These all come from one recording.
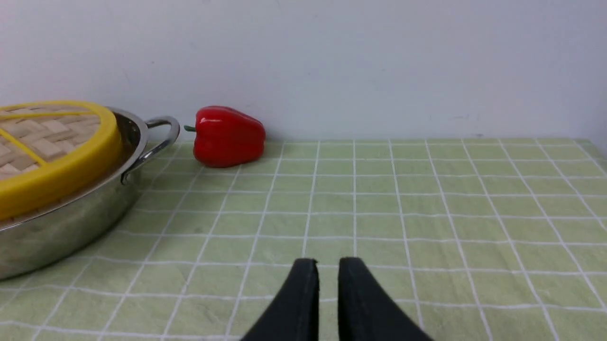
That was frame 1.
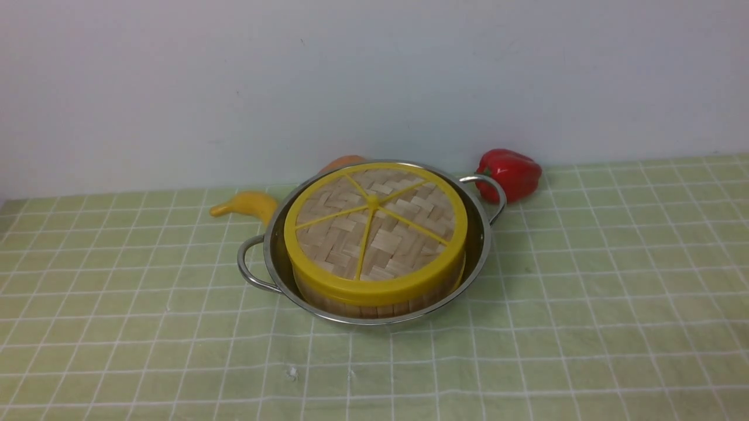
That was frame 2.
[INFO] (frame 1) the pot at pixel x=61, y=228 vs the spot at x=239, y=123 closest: The pot at pixel x=61, y=228
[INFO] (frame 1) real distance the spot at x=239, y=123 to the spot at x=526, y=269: 32cm
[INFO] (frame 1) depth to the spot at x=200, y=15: 50cm
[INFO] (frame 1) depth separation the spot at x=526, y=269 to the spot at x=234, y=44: 19cm
